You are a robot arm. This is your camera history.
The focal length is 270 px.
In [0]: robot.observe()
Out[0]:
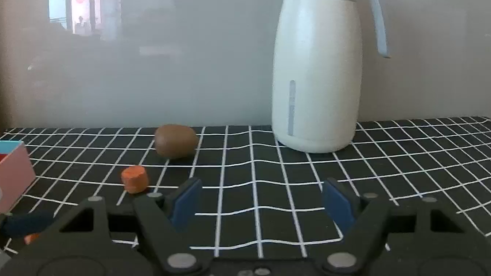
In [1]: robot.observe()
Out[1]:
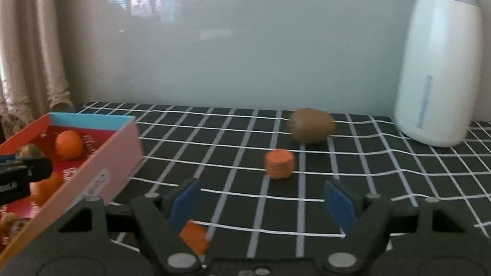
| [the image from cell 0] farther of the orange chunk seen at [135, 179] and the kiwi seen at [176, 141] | the kiwi |
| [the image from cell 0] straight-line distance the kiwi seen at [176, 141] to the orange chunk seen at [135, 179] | 8.2 cm |
